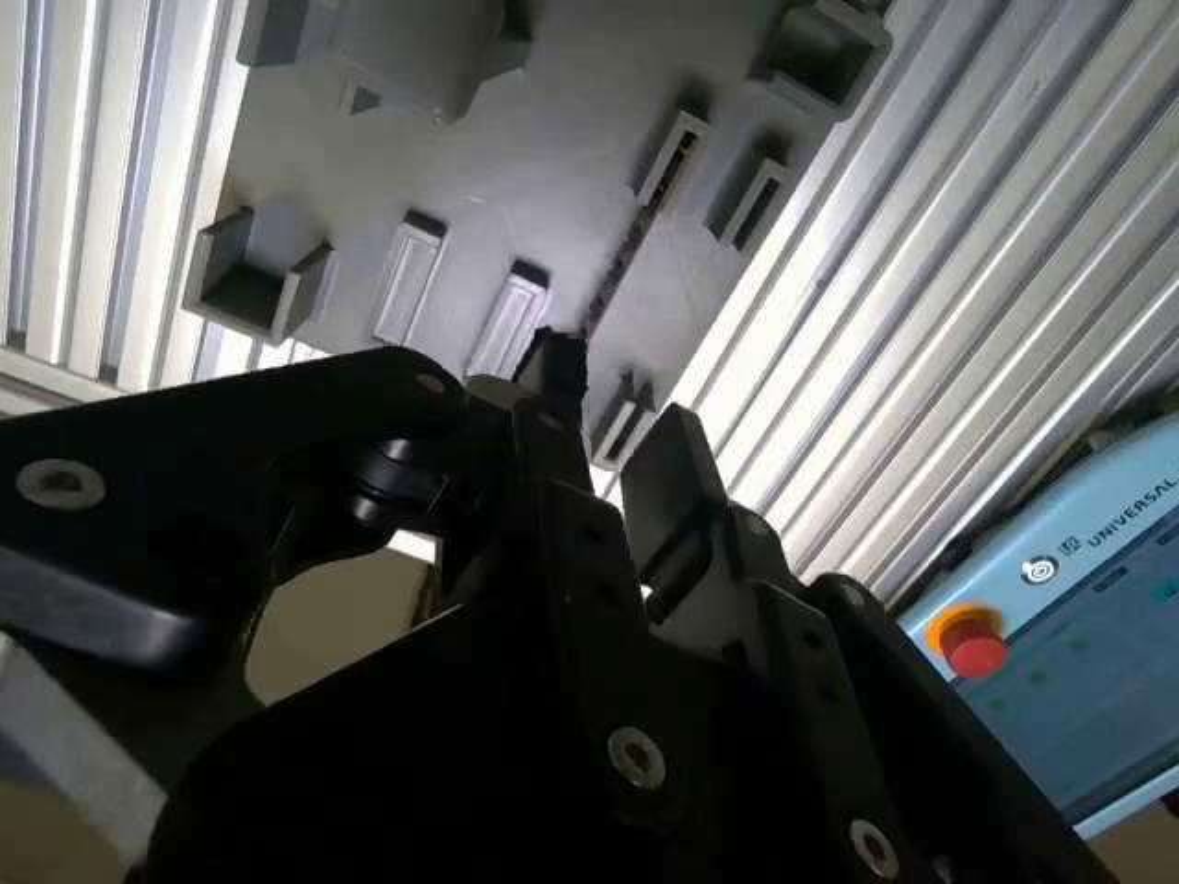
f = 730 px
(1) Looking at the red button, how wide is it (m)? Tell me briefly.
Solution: The real-world width of the red button is close to 0.027 meters.
